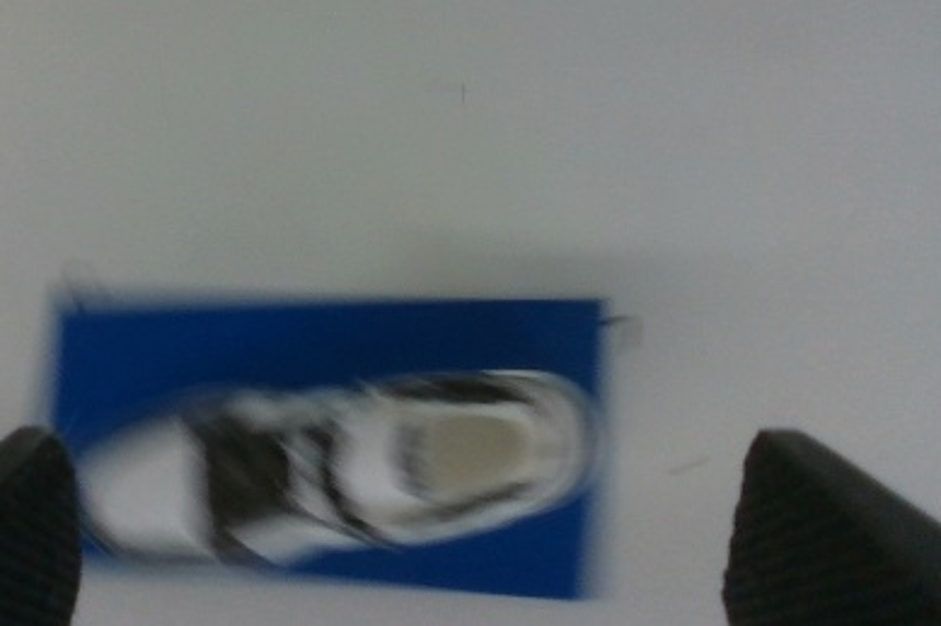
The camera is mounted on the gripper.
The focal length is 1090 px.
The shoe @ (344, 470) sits two hundred four millimetres from the gripper's fingertips.
